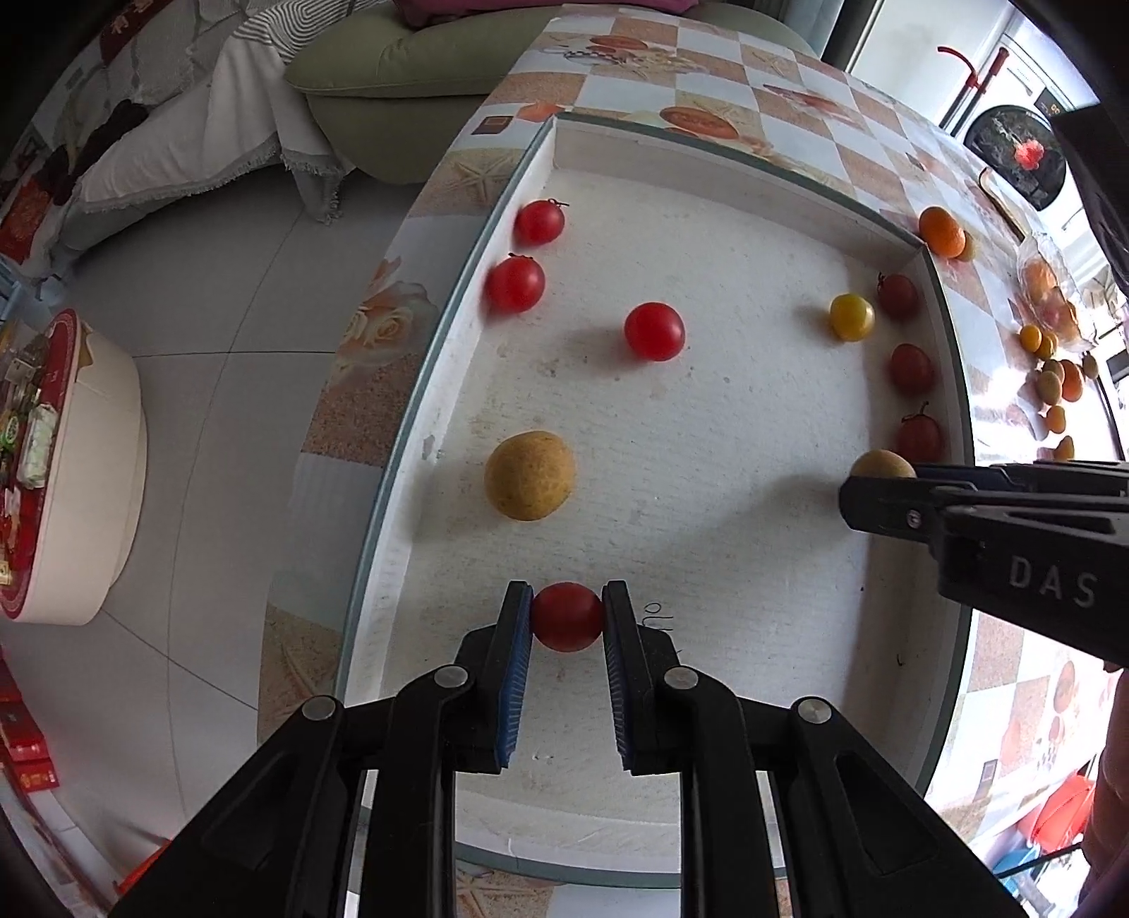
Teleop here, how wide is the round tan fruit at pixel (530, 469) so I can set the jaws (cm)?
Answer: 2.6 centimeters
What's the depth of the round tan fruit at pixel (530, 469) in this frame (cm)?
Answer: 12.3 centimeters
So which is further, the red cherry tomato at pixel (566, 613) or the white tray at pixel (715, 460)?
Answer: the white tray
